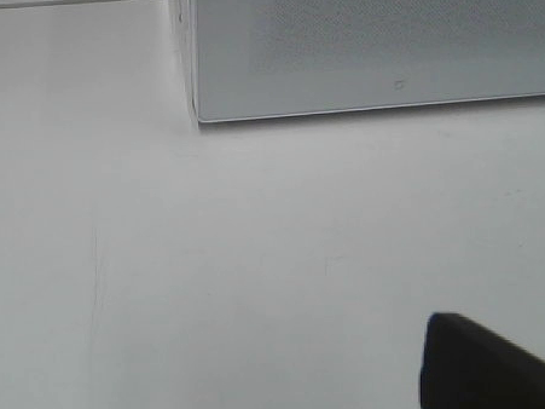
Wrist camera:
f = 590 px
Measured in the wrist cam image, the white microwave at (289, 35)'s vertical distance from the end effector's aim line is 4.1 centimeters up.
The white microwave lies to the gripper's right.
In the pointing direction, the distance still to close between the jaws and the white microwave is 38.6 centimeters.
